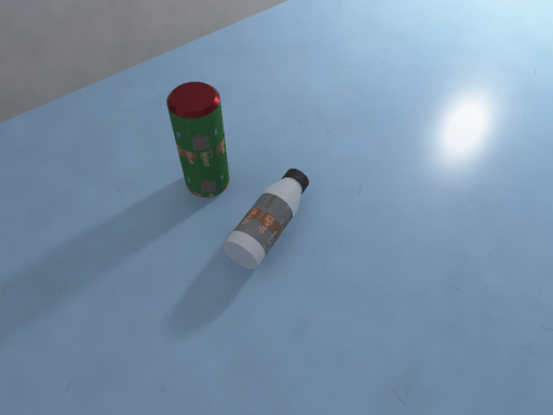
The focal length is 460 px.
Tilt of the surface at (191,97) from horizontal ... 0°
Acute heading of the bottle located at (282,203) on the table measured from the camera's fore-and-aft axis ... 30°
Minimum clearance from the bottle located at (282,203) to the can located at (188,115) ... 5.1 cm
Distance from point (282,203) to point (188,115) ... 13.5 cm
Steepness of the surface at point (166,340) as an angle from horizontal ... 0°
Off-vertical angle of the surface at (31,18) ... 0°
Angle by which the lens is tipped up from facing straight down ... 36°
